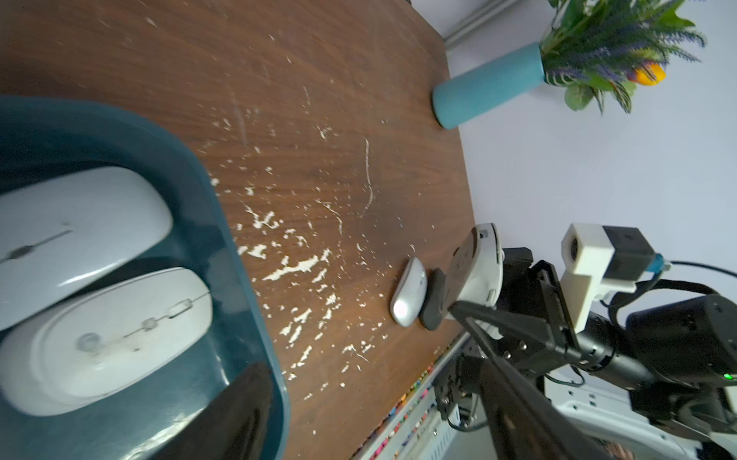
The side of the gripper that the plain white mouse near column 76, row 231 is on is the left.
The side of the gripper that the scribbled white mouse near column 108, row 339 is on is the left.
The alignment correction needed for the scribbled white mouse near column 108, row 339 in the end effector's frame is 14.9 cm left and 3.2 cm down.
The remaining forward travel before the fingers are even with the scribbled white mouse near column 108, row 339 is 4.2 cm.
